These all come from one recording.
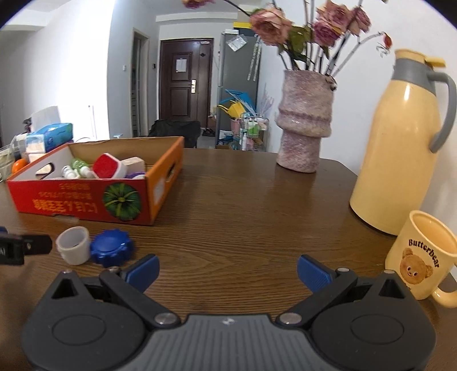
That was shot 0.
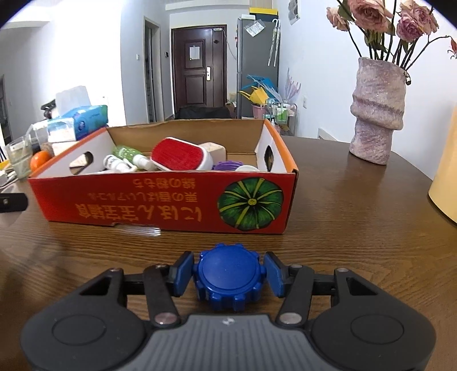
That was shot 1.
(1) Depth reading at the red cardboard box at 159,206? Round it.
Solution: Roughly 20 centimetres
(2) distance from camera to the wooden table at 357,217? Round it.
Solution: Roughly 24 centimetres
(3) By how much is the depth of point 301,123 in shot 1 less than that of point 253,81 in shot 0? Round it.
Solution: 88 centimetres
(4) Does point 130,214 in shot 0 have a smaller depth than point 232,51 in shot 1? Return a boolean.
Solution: True
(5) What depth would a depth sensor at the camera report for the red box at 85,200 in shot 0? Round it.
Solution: Roughly 25 centimetres
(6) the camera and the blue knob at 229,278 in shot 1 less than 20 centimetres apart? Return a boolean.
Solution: True
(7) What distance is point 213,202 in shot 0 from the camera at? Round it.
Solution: Roughly 34 centimetres
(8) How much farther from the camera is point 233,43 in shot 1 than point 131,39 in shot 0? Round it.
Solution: 111 centimetres
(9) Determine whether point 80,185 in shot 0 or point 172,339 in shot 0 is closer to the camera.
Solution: Point 172,339 in shot 0
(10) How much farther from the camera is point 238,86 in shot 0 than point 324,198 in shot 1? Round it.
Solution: 234 centimetres
